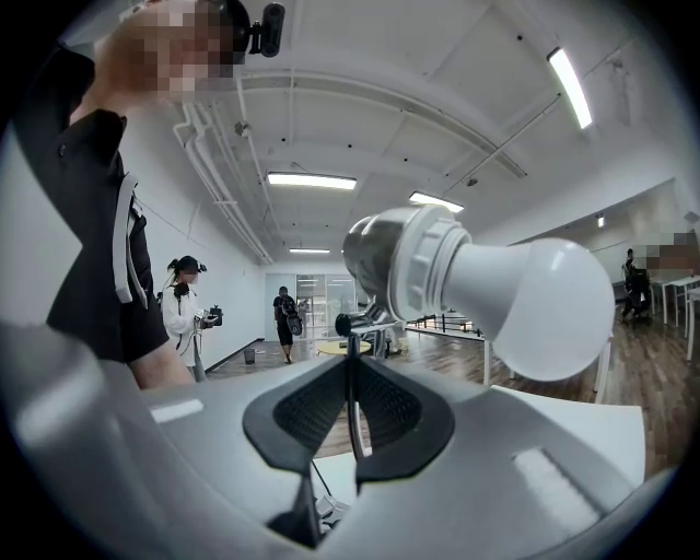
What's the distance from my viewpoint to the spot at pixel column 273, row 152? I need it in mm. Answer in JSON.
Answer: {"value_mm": 2250}
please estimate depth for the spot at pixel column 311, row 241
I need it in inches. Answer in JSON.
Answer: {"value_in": 241.2}
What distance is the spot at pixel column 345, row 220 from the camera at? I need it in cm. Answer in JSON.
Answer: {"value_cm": 491.1}
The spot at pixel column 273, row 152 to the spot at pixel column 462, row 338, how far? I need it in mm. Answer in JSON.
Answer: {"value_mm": 6065}
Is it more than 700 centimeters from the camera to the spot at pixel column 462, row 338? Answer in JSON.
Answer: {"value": false}
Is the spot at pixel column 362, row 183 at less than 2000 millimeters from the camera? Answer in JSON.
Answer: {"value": false}
